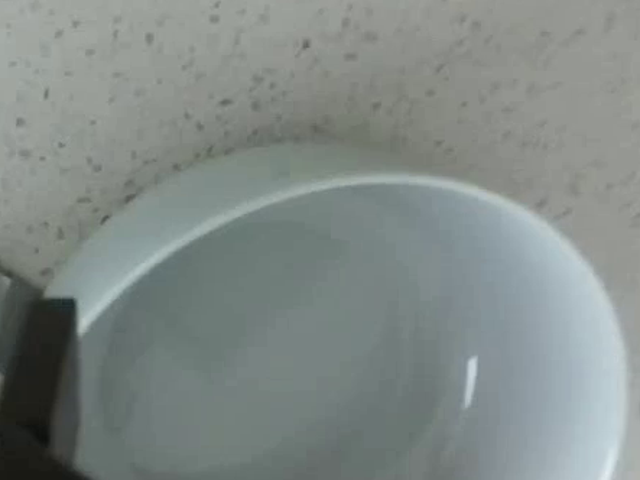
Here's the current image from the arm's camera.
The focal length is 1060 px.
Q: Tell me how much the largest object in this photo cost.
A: I can't tell its price from the photo.
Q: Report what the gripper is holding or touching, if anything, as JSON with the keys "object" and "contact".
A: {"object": "white bowl", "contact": "at the rim, but unclear whether it is gripped"}
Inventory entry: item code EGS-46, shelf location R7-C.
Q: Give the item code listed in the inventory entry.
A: The item code is EGS-46.
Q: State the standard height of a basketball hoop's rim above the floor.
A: 10 feet (about 3.05 m)
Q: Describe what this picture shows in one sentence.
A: An empty white bowl sits on a pale speckled surface, with a dark gripper part at its rim on the left.
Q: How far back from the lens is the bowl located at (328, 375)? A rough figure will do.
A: 34 centimeters
